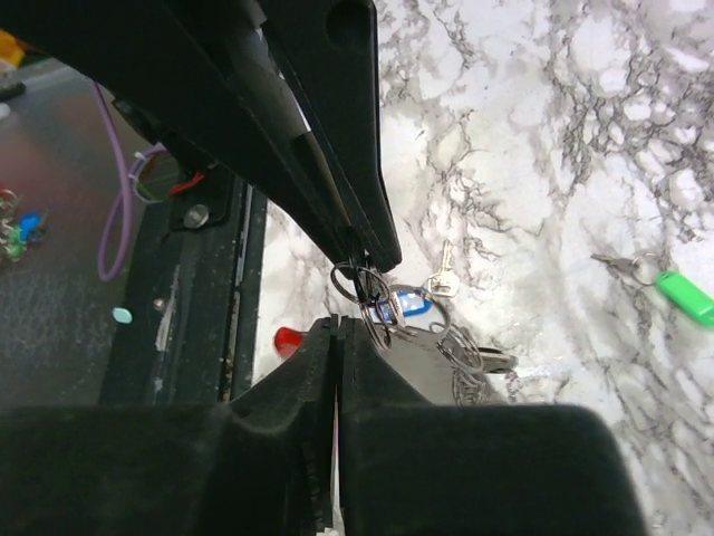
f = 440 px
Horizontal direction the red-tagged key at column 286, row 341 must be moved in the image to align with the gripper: right.
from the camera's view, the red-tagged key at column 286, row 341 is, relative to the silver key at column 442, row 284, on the left.
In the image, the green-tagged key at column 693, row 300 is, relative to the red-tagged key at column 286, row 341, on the right.
